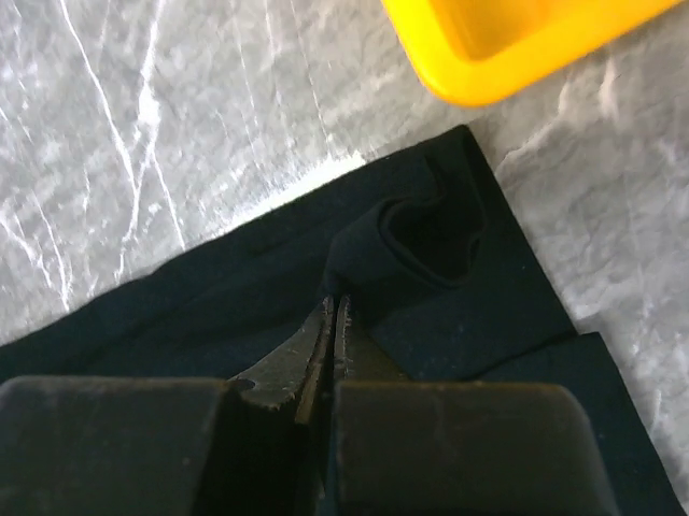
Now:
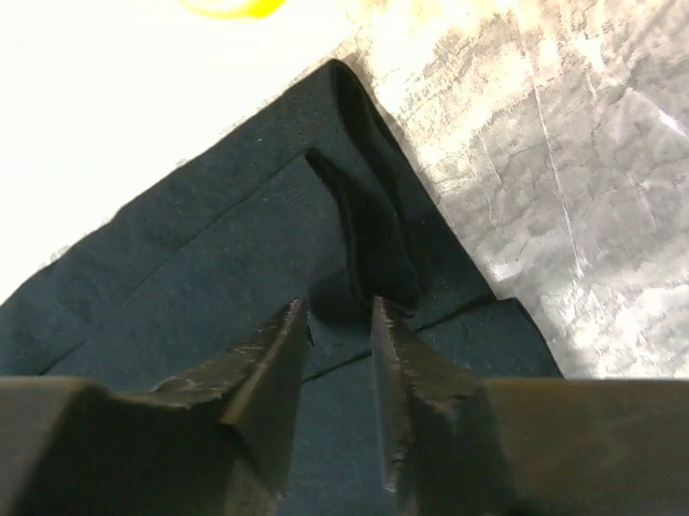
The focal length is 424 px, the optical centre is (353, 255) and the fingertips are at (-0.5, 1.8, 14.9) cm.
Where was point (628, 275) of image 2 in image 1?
[684, 317]
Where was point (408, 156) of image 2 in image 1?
[516, 214]
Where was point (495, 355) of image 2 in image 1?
[574, 381]
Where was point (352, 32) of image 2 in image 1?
[484, 116]
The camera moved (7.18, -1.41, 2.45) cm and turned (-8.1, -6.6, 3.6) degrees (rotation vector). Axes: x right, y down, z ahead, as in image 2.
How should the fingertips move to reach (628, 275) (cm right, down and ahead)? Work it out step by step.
Match in image 1: (684, 317)
Lens distortion: small
Corrected for the turn = (684, 317) rotated by (8.1, 6.6, -3.6) degrees = (769, 235)
Shift in x = 769 - 628 = 141 px
Pixels from centre = 769 - 353 = 416 px
Depth = (focal length * move right - pixels from centre * move ahead) / shift = (424 * 7.18 - 416 * 2.45) / 141 = (3044.32 - 1019.2) / 141 = 2025.12 / 141 = 14.4 cm
Right of the camera = (x - centre x) * depth / focal length = (628 - 353) * 14.4 / 424 = 9.3 cm
Down from the camera = (y - centre y) * depth / focal length = (275 - 255) * 14.4 / 424 = 0.7 cm
Offset = (right, down, depth) - fingertips = (9.3, 0.7, 14.4) - (-0.5, 1.8, 14.9) = (9.8, -1.1, -0.5) cm
Between the fingers? no
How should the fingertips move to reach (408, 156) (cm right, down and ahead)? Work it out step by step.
Match in image 1: (516, 214)
Lens distortion: small
Corrected for the turn = (516, 214) rotated by (8.1, 6.6, -3.6) degrees = (575, 136)
Shift in x = 575 - 408 = 167 px
Pixels from centre = 575 - 353 = 222 px
Depth = (focal length * move right - pixels from centre * move ahead) / shift = (424 * 7.18 - 222 * 2.45) / 167 = (3044.32 - 543.9) / 167 = 2500.42 / 167 = 15.0 cm
Right of the camera = (x - centre x) * depth / focal length = (408 - 353) * 15.0 / 424 = 1.9 cm
Down from the camera = (y - centre y) * depth / focal length = (156 - 255) * 15.0 / 424 = -3.5 cm
Offset = (right, down, depth) - fingertips = (1.9, -3.5, 15.0) - (-0.5, 1.8, 14.9) = (2.4, -5.3, 0.1) cm
Between the fingers? no
